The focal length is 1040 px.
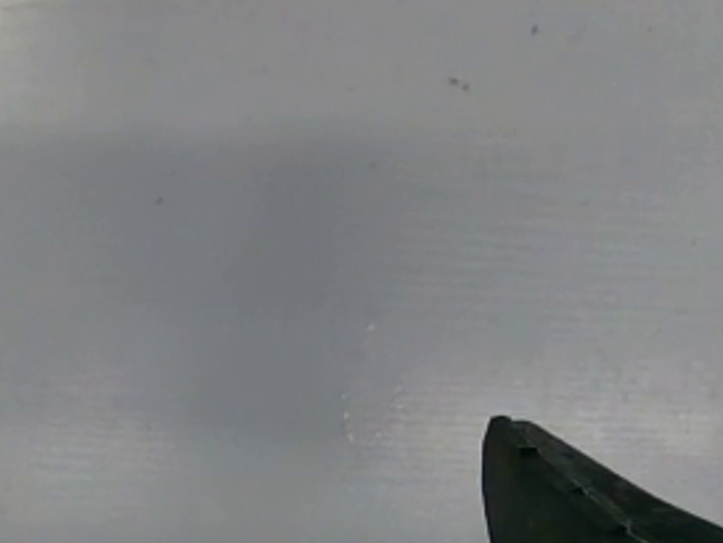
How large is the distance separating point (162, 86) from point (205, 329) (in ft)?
0.243

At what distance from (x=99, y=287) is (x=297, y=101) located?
80 mm

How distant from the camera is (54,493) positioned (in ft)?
1.033

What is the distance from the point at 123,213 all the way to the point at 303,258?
0.056 metres

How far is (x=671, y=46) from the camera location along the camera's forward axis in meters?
0.331

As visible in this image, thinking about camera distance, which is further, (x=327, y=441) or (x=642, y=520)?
(x=327, y=441)

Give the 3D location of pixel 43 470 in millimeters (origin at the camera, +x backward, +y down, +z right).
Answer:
(-312, 62, -99)

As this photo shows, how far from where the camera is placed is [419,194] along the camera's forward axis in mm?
322

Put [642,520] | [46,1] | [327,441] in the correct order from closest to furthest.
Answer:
[642,520] → [46,1] → [327,441]

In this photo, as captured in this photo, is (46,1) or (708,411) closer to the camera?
(46,1)

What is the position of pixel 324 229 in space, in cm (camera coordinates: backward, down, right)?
(-31.7, -1.3, -1.2)

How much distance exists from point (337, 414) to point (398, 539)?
51 mm

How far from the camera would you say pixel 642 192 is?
1.116 ft

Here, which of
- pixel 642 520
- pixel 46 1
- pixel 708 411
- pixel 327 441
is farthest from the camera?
pixel 708 411

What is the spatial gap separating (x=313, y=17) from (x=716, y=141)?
0.135 meters

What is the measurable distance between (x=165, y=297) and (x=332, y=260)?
2.05 inches

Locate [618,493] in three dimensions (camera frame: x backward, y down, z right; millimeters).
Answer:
(-111, 23, 27)

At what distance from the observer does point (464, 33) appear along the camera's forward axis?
12.33 inches

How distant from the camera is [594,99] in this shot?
1.077 feet

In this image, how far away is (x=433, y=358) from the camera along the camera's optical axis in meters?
0.336

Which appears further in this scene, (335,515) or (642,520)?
(335,515)

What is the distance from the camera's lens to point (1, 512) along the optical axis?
12.29 inches

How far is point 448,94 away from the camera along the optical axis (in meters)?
0.316
